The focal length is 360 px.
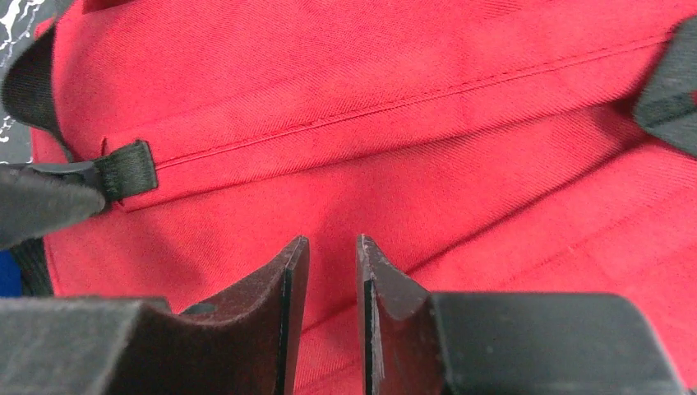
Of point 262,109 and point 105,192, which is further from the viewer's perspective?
point 105,192

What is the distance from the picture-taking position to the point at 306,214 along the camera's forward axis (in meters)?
0.174

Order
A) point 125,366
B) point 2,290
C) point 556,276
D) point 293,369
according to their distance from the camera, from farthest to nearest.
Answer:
point 2,290 → point 556,276 → point 293,369 → point 125,366

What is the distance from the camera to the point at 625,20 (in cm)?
14.2

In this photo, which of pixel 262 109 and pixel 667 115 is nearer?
pixel 667 115

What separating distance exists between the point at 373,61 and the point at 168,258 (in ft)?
0.490

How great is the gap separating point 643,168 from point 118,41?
0.891ft

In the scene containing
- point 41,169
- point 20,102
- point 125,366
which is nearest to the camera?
point 125,366

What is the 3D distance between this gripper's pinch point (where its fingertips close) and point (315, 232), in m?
0.026

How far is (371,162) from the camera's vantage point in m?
0.164

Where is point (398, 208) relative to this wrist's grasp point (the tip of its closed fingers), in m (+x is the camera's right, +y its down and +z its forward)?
(0.030, -0.014, 0.015)

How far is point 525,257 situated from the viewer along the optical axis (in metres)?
0.156

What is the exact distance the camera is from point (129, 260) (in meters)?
0.202

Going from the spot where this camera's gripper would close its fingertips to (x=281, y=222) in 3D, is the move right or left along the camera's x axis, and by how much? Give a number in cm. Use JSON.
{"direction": "left", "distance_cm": 2.6}

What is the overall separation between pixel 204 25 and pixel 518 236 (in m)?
0.194

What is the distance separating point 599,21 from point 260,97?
0.485 feet

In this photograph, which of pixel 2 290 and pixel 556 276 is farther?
pixel 2 290

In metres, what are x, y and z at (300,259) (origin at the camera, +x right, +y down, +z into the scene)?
(-0.018, 0.021, 0.128)

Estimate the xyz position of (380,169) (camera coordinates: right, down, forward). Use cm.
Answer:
(1.5, -1.4, 16.3)

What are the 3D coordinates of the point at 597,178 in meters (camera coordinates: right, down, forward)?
(0.100, -0.009, 0.141)

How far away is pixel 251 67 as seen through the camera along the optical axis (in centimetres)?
17.9

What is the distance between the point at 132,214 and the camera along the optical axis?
0.657 feet

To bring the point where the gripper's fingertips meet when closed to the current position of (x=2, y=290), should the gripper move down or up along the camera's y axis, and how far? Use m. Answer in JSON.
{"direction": "down", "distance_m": 0.044}

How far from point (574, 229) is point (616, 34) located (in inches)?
3.15

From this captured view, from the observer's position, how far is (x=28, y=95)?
207mm

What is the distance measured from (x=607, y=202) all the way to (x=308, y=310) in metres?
0.140

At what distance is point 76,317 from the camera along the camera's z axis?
3.3 cm
